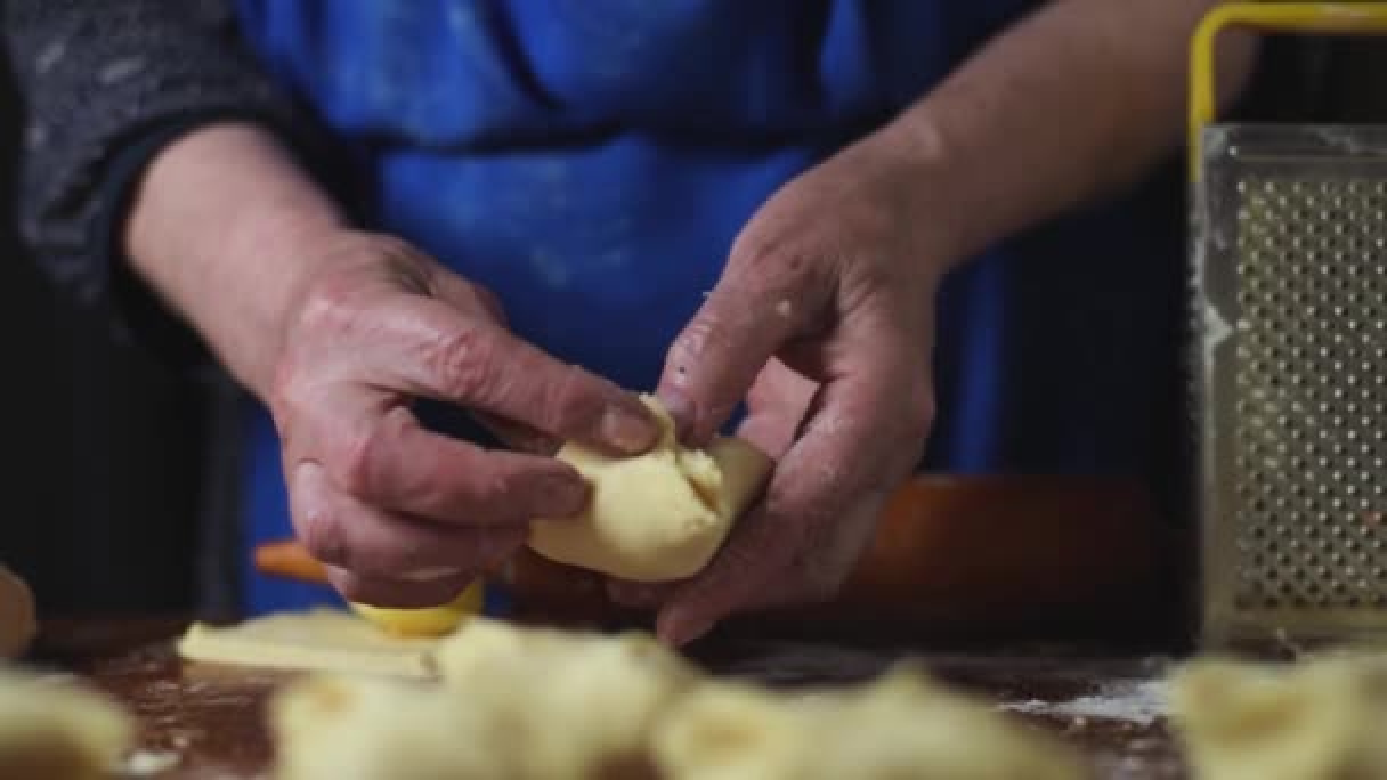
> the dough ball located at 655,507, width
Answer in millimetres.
57 millimetres
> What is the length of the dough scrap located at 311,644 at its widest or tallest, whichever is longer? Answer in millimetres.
86 millimetres
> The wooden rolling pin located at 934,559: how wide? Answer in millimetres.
56 millimetres
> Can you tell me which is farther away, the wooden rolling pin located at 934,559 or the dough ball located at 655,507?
the wooden rolling pin
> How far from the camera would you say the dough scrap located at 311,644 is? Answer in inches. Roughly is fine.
40 inches
